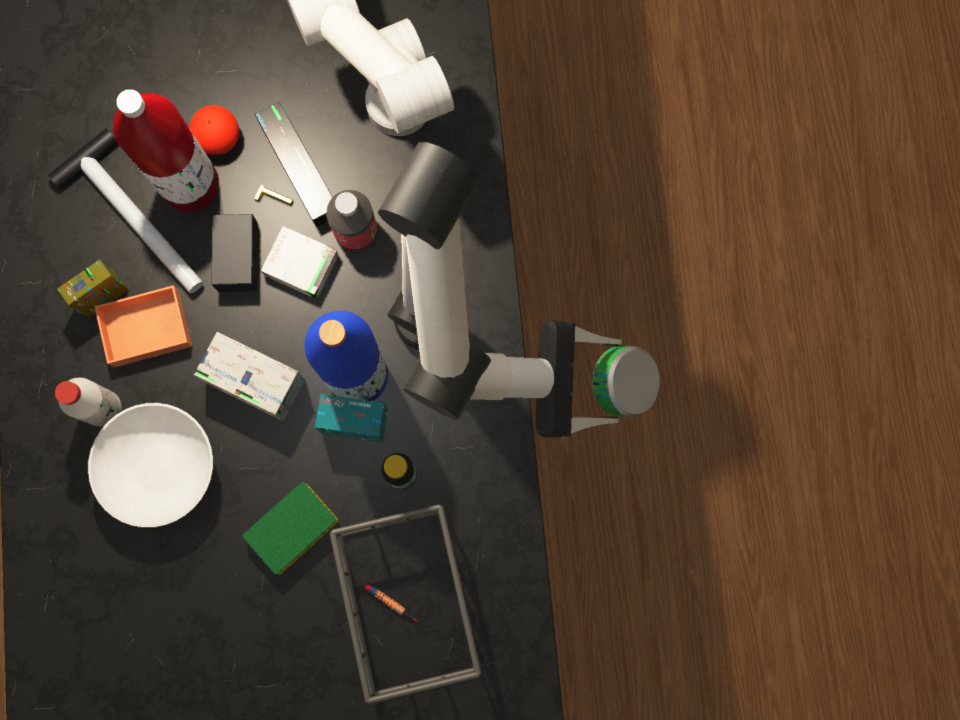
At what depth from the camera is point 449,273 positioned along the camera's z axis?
1132mm

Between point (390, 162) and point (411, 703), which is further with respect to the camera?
point (390, 162)

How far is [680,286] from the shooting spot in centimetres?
257.1

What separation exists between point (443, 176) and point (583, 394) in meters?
1.507

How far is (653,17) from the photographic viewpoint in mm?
2683

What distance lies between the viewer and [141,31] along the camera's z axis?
1792 mm

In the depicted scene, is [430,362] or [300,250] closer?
[430,362]

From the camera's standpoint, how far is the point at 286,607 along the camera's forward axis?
1.640 meters

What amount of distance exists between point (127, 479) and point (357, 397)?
355 millimetres

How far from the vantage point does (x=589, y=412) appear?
8.271 feet

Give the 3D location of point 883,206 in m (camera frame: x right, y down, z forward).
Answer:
(0.896, -0.341, 2.605)

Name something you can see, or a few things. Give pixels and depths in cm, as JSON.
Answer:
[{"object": "box", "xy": [250, 376], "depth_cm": 162.3}]

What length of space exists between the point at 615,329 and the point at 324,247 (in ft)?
3.290

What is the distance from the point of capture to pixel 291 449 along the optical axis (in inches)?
66.12

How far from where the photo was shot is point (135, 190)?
174.7cm

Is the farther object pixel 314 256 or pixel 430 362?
pixel 314 256

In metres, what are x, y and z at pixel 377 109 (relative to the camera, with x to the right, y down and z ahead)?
(-0.152, -0.370, 1.734)

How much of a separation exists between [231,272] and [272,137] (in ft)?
0.697
